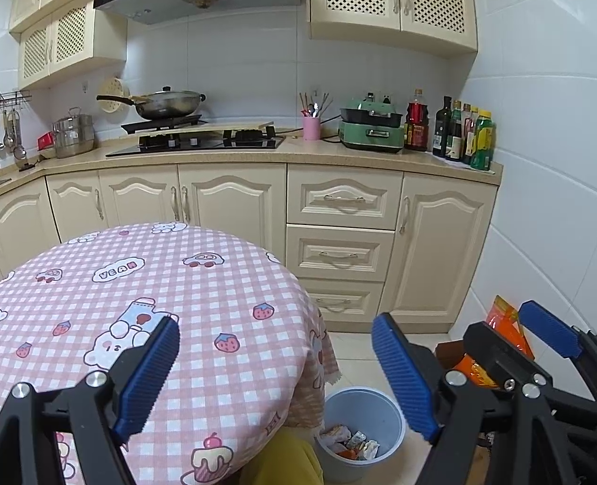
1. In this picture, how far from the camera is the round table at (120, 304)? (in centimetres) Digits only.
33.9
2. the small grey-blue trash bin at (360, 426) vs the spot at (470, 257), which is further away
spot at (470, 257)
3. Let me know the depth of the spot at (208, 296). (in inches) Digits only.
14.7
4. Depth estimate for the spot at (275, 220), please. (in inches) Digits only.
41.4
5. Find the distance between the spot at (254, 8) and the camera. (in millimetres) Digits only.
1144
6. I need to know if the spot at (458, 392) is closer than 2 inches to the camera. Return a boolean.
False
